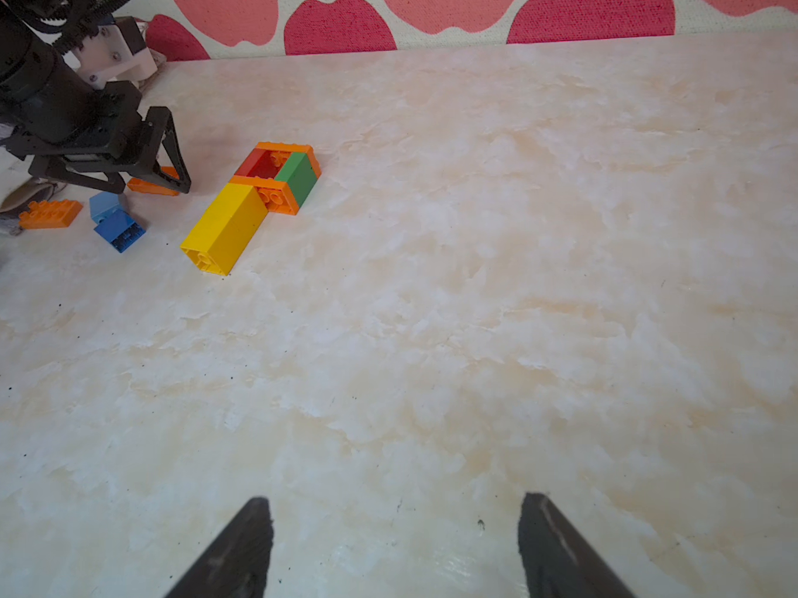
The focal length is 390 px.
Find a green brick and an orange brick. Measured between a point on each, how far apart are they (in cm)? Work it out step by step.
Green brick: at (297, 173), depth ≈ 37.7 cm
Orange brick: at (51, 214), depth ≈ 44.9 cm
Difference in the image plane ≈ 30.0 cm
Depth difference = 44.9 - 37.7 = 7.2 cm
Distance = √(difference in the image plane² + depth difference²) = √(30.0² + 7.2²) = 30.9 cm
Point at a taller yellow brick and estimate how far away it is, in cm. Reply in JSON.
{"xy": [215, 244], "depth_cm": 34.0}
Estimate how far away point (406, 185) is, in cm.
37.8
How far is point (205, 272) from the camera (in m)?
0.365
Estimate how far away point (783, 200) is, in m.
0.288
